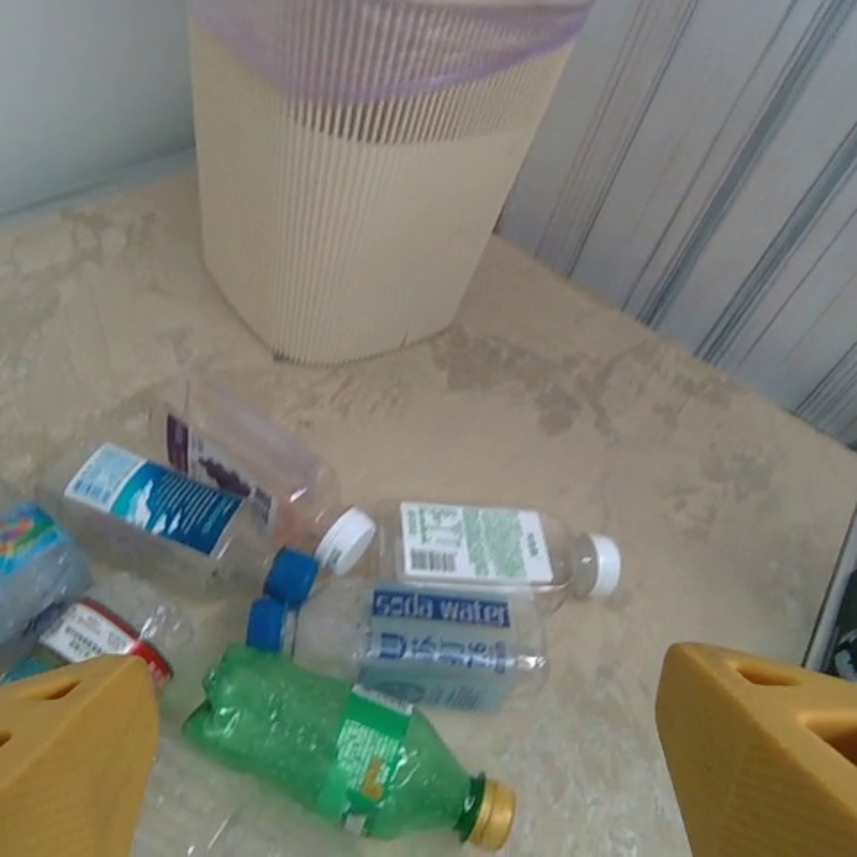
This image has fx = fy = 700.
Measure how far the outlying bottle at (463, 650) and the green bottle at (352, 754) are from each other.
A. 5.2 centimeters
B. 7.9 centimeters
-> B
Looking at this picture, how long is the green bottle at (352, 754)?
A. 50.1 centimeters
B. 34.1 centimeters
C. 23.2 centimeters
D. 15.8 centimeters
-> D
